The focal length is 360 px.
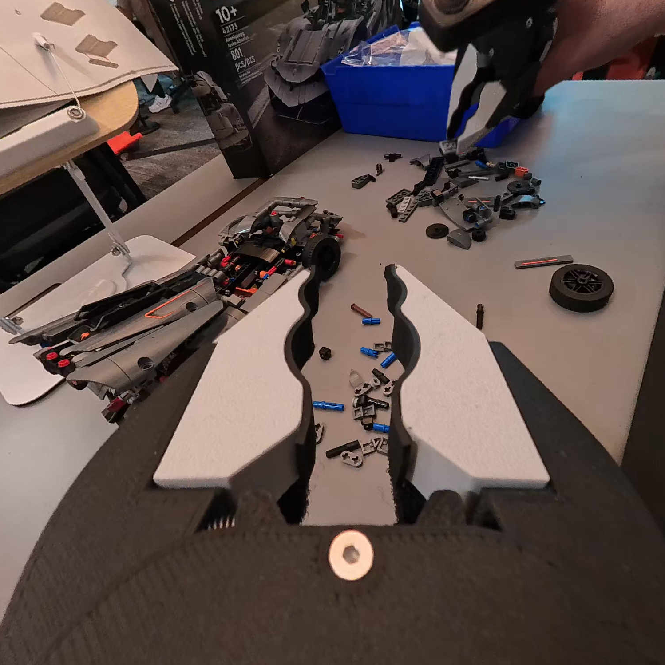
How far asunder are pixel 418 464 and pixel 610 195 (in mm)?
419

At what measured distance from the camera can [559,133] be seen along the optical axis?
17.15 inches

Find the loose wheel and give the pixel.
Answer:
[581, 287]

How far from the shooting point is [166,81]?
374.9 cm

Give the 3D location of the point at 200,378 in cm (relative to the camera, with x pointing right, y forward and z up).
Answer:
(-3.0, 8.6, -1.0)

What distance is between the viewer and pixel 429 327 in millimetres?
97

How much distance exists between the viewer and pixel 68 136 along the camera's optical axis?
1.042 feet

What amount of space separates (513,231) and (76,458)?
0.437m

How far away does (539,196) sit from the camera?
0.359 metres

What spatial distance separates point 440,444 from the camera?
69 millimetres

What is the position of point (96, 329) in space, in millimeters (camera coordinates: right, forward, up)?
(-152, 243, 4)

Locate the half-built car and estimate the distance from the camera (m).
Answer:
(186, 306), 0.274 m

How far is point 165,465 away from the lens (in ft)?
0.226

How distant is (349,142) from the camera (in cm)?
56.3

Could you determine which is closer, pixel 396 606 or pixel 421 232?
pixel 396 606

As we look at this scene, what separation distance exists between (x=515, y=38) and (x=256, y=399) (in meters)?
0.357

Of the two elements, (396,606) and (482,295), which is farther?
(482,295)

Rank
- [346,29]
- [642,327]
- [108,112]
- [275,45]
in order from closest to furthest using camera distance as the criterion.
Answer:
[642,327], [108,112], [275,45], [346,29]

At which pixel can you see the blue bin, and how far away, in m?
(389, 98), 0.480 m

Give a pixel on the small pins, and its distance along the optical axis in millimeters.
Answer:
(366, 393), 274 millimeters

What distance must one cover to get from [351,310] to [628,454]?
0.724ft
